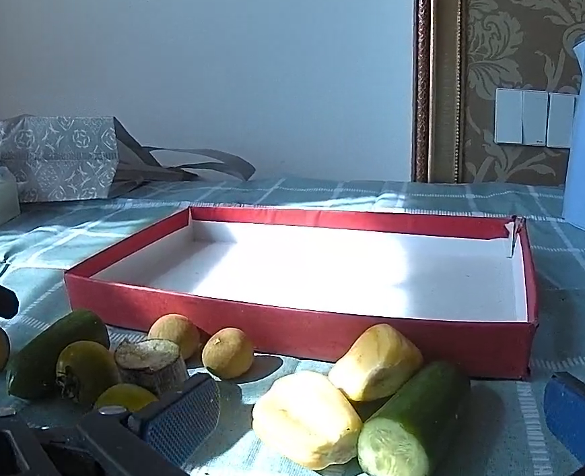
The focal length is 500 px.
Ranking the spot at column 421, row 352 and the spot at column 303, row 468 by distance from the camera, which comes out farther? spot at column 421, row 352
What's the range from the camera to the orange-brown fruit seen at column 84, row 367? Answer in meters. A rough figure will do. 0.24
Looking at this photo, what's the depth of the long green fruit seen at column 56, row 350? Answer in meters. A rough figure will do. 0.26
If I'm looking through this camera, how far away is the spot at column 242, row 100? Answer in meters. A rough figure will do. 0.89
